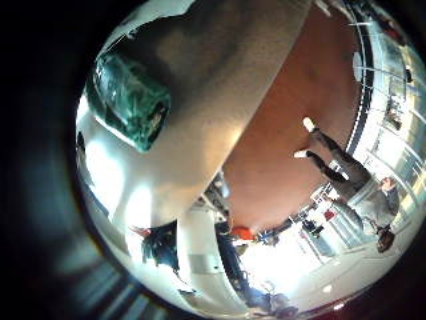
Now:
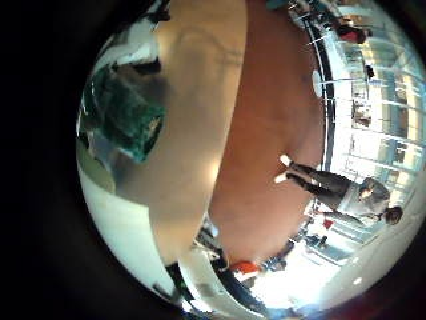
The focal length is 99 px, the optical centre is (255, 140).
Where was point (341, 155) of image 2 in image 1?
[364, 149]
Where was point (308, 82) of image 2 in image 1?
[348, 61]
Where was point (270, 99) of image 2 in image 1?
[307, 67]
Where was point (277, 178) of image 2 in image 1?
[297, 153]
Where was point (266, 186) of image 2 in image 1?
[285, 159]
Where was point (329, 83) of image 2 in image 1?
[369, 70]
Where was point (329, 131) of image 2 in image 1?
[360, 120]
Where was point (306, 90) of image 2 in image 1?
[346, 69]
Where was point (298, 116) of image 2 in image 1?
[333, 94]
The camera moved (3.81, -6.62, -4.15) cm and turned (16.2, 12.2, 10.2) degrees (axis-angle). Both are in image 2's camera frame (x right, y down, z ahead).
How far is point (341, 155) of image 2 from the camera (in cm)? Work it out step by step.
Match in image 1: (364, 149)
Lens distortion: too large to triangulate
Depth ≈ 210.0 cm
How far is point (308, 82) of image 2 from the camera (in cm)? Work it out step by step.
Match in image 1: (348, 61)
Lens distortion: too large to triangulate
Depth ≈ 156.1 cm
